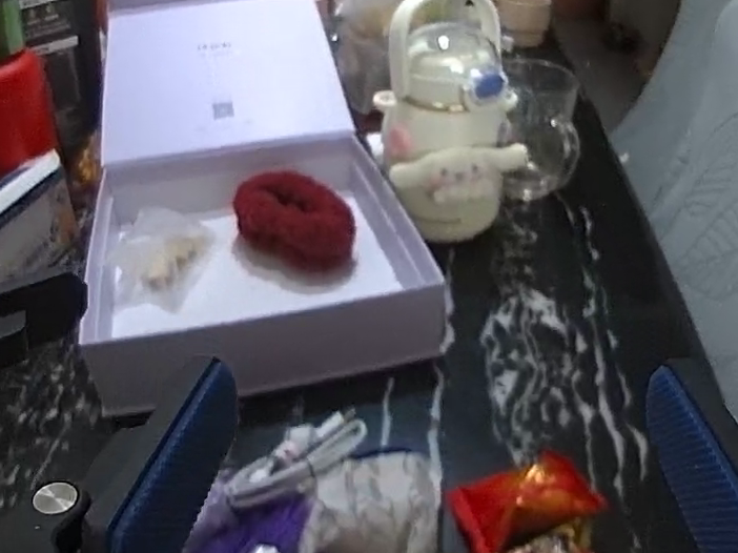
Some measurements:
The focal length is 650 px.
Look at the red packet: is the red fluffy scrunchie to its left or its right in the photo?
Left
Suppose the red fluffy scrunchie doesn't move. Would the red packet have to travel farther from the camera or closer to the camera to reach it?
Farther
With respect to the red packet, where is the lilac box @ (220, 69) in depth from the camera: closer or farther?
Farther
